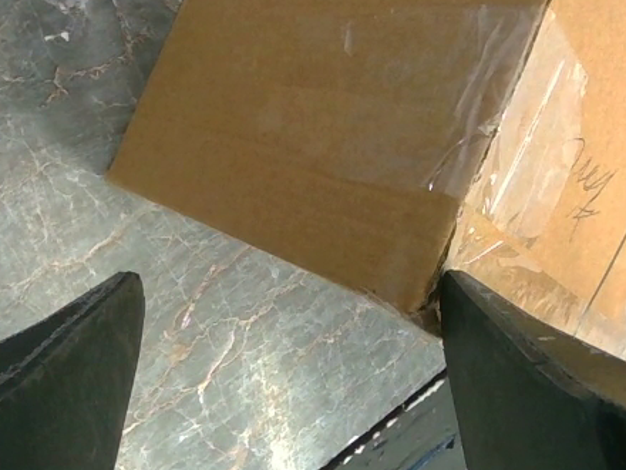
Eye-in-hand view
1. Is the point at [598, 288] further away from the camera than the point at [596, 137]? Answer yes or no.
yes
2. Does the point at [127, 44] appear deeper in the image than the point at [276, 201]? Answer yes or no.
yes
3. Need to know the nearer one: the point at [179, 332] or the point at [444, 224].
the point at [444, 224]
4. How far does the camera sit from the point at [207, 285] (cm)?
30 centimetres
